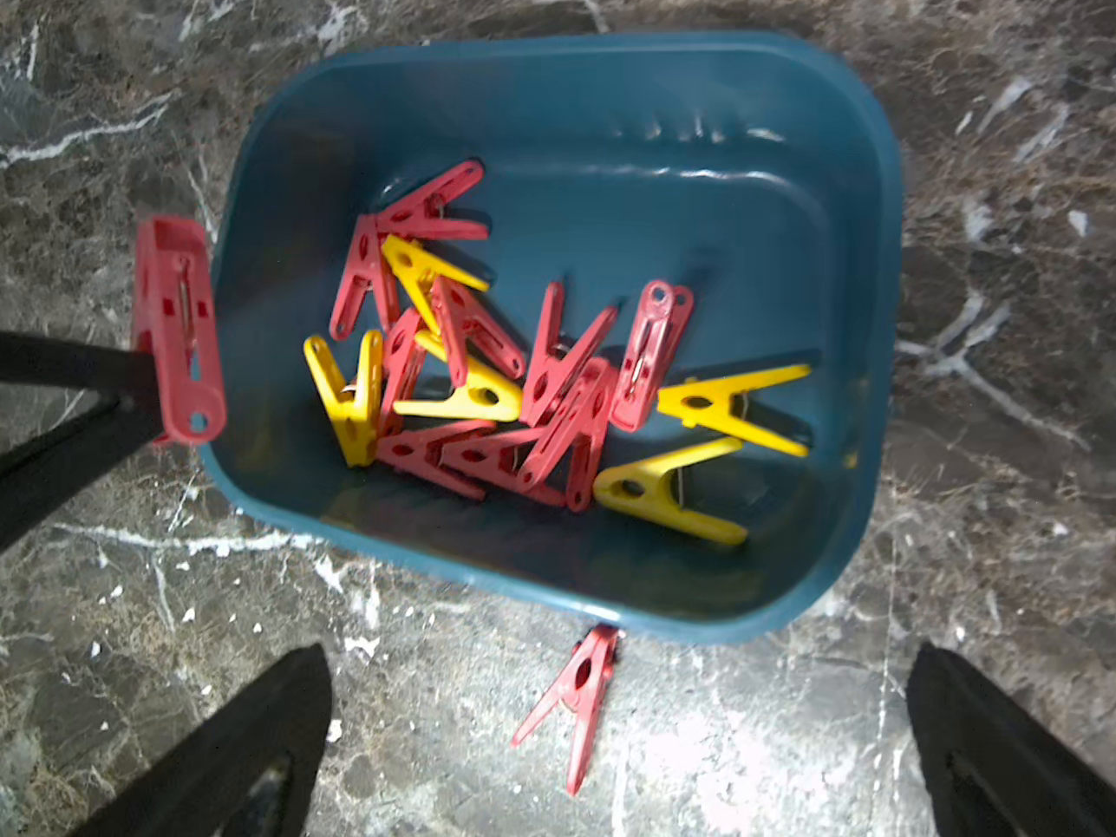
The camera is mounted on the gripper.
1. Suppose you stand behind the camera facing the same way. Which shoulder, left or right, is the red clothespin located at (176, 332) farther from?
Right.
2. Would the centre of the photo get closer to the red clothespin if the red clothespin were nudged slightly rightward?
Yes.
